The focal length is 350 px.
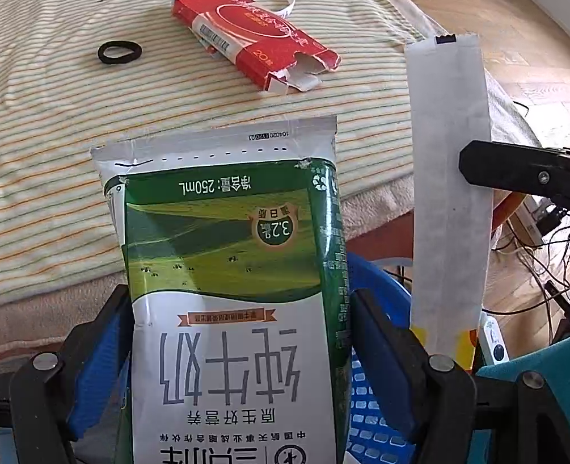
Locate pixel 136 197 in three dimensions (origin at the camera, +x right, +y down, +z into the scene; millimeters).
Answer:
(-49, -11, 108)

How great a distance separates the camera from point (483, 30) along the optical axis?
1.210m

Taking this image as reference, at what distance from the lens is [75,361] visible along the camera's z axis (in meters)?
0.070

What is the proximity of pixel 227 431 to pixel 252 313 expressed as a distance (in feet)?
0.120

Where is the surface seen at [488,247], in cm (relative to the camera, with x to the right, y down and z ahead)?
(9.3, 0.9, 14.0)

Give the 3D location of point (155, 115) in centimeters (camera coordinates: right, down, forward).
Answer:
(-9.5, -8.6, 23.6)

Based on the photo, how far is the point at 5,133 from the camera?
20.0 cm

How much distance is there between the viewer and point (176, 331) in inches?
3.83

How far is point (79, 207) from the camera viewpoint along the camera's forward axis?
0.648 feet

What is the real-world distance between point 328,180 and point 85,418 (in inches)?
3.96

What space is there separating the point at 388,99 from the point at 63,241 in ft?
0.961

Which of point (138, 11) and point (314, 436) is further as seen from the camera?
point (138, 11)

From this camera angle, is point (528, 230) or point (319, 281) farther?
point (528, 230)

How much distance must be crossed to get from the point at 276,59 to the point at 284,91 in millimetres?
28

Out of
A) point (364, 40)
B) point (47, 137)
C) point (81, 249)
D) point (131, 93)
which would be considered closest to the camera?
point (81, 249)

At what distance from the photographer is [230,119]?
25.0 centimetres

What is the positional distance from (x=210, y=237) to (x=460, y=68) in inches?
4.96

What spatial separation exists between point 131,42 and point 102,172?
22.4cm

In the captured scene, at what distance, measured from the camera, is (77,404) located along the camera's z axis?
61mm

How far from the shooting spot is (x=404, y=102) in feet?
1.001

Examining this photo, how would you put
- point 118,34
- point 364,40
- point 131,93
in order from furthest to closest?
1. point 364,40
2. point 118,34
3. point 131,93

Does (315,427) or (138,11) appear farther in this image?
(138,11)

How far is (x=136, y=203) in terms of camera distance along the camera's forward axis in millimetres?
107
